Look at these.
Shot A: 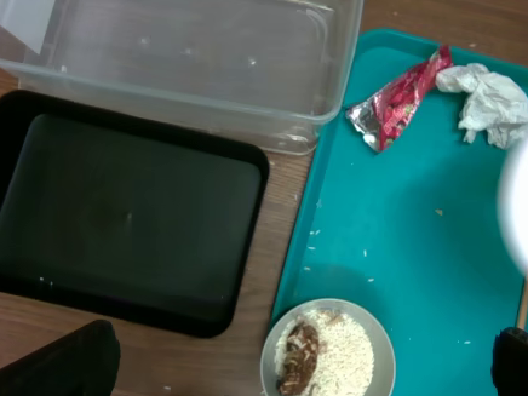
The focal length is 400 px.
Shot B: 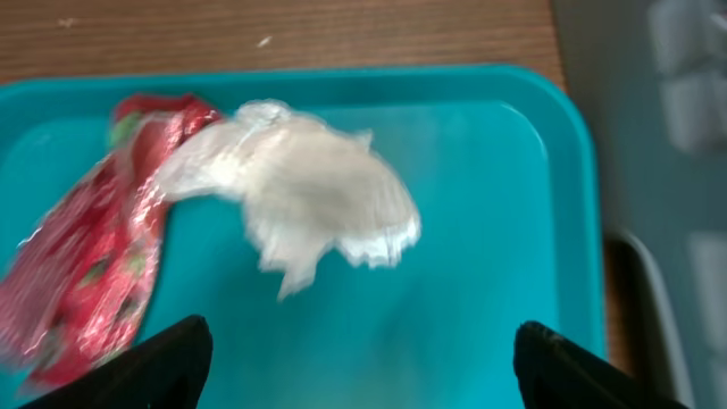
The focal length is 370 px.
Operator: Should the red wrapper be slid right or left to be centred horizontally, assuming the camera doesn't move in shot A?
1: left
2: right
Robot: 1: left
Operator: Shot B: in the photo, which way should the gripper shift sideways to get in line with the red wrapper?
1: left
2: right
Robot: 1: left
